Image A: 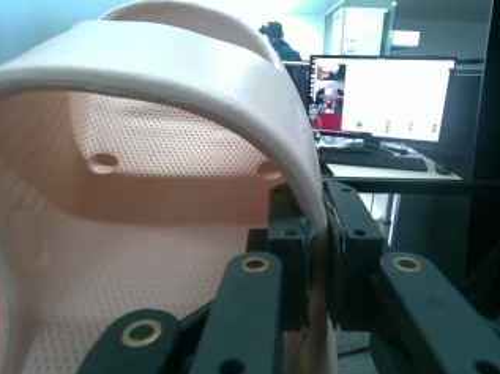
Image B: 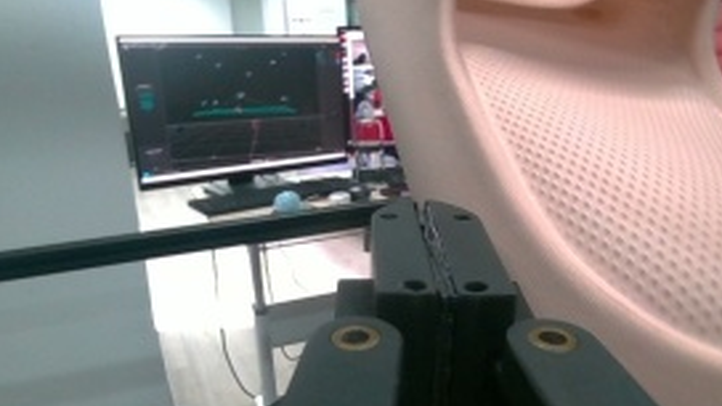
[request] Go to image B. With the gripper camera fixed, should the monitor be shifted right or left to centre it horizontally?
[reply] Right.
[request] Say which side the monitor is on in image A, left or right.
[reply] Right.
